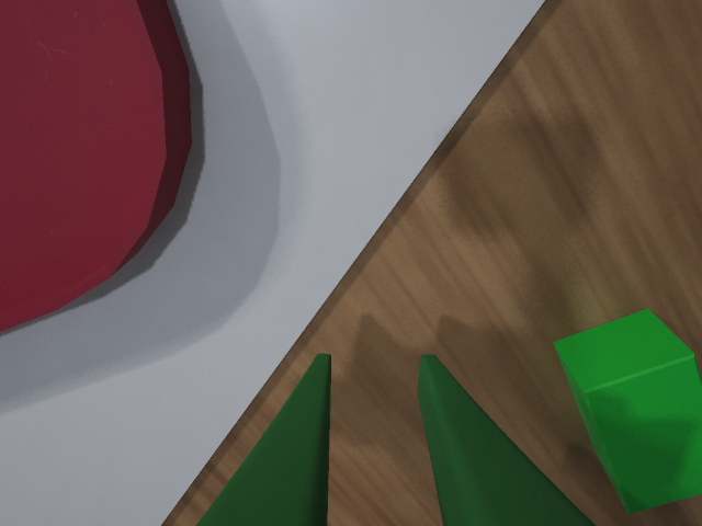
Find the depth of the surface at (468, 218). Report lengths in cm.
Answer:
Approximately 16.4 cm.
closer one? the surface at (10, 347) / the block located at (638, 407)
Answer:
the block located at (638, 407)
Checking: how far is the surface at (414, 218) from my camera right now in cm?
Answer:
Maybe 16.5 cm.
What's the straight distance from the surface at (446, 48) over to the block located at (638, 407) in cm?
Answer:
~11.9 cm
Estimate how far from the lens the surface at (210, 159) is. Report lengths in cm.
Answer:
15.8 cm.
